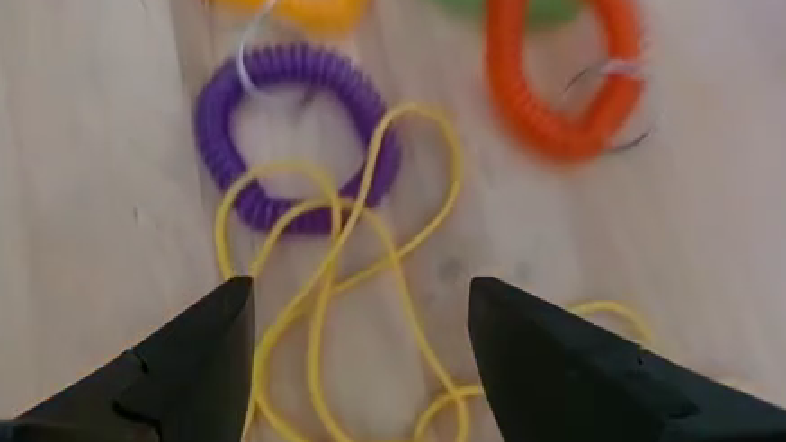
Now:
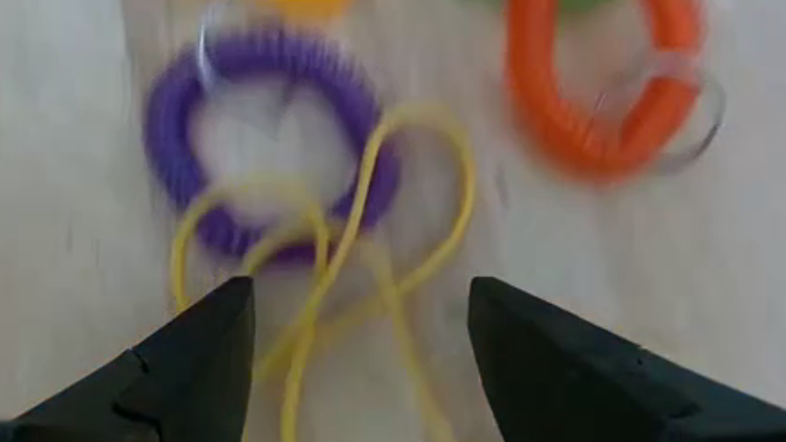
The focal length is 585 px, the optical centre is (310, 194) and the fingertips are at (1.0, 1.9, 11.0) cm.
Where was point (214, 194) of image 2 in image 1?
[250, 176]
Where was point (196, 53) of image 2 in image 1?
[236, 63]
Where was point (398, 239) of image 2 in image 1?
[399, 210]
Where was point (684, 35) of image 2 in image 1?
[632, 45]
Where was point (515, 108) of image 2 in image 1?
[493, 104]
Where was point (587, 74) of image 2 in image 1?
[551, 77]
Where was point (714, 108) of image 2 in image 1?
[657, 104]
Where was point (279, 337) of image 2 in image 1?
[303, 291]
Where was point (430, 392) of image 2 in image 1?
[425, 337]
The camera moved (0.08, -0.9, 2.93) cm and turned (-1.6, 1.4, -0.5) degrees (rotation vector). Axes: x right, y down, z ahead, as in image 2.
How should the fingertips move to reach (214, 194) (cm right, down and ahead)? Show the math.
Match in image 1: (250, 176)
Lens distortion: small
Corrected for the turn = (250, 176) rotated by (1.6, -1.4, 0.5) degrees = (236, 159)
Disparity in y = 159 − 194 = -35 px
Pixels from centre = 159 − 194 = -35 px
Depth = (focal length × move down − pixels from centre × move ahead) ÷ disparity = (585 × (-0.9) − (-35) × 2.93) ÷ (-35) = (-526.5 − (-102.55)) ÷ (-35) = -423.95 ÷ (-35) = 12.1 cm
Right of the camera = (x − centre x) × depth ÷ focal length = (214 − 310) × 12.1 ÷ 585 = -2.0 cm
Down from the camera = (y − centre y) × depth ÷ focal length = (194 − 194) × 12.1 ÷ 585 = 0.0 cm
Offset = (right, down, depth) − fingertips = (-2.0, 0.0, 12.1) − (1.0, 1.9, 11.0) = (-3.0, -1.9, 1.1) cm
Between the fingers? no
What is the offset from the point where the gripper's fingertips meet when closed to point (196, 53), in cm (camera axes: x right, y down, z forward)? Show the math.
Match in image 1: (236, 63)
Lens distortion: small
Corrected for the turn = (236, 63) rotated by (1.6, -1.4, 0.5) degrees = (222, 45)
Disparity in x = 222 − 196 = 26 px
Pixels from centre = 222 − 310 = -88 px
Depth = (focal length × move right − pixels from centre × move ahead) ÷ disparity = (585 × 0.08 − (-88) × 2.93) ÷ 26 = (46.8 − (-257.84)) ÷ 26 = 304.64 ÷ 26 = 11.7 cm
Right of the camera = (x − centre x) × depth ÷ focal length = (196 − 310) × 11.7 ÷ 585 = -2.3 cm
Down from the camera = (y − centre y) × depth ÷ focal length = (53 − 194) × 11.7 ÷ 585 = -2.8 cm
Offset = (right, down, depth) − fingertips = (-2.3, -2.8, 11.7) − (1.0, 1.9, 11.0) = (-3.3, -4.7, 0.7) cm
Between the fingers? no
